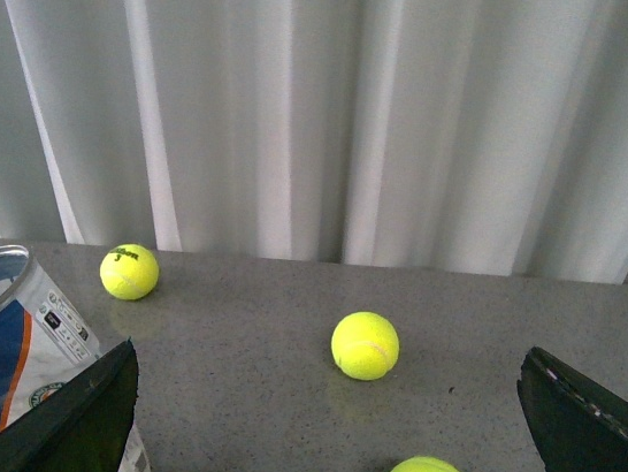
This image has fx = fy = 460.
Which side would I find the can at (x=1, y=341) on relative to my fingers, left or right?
It's left for the can at (x=1, y=341).
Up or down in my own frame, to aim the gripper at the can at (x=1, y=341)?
Go down.
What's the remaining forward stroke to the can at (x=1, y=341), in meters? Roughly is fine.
0.08m.
